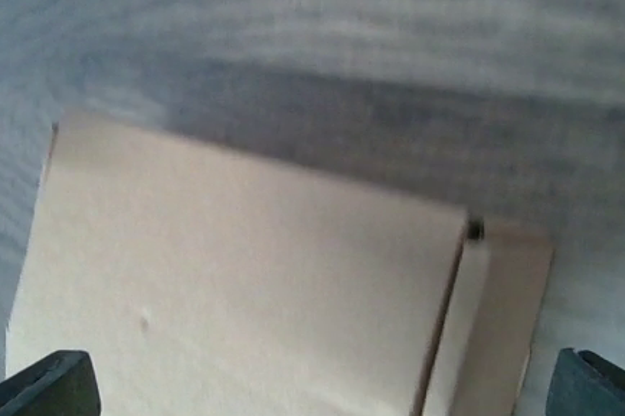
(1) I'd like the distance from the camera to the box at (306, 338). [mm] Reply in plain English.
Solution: The depth is 133mm.
